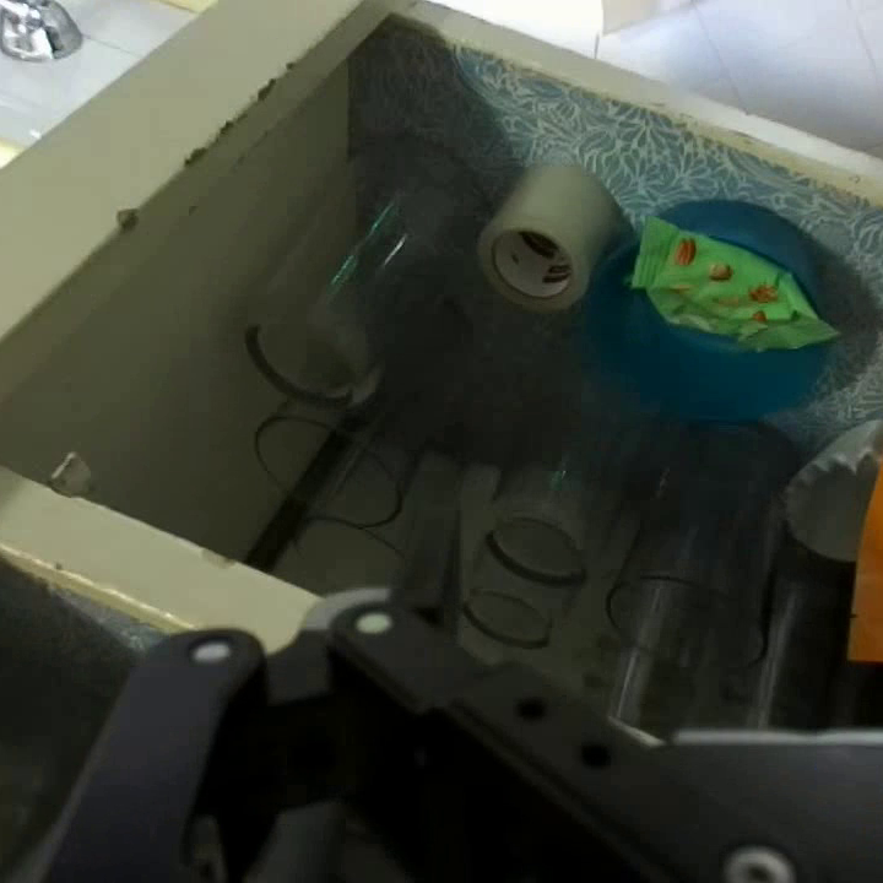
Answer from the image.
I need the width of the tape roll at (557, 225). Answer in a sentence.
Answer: It's about 5.4 cm across.
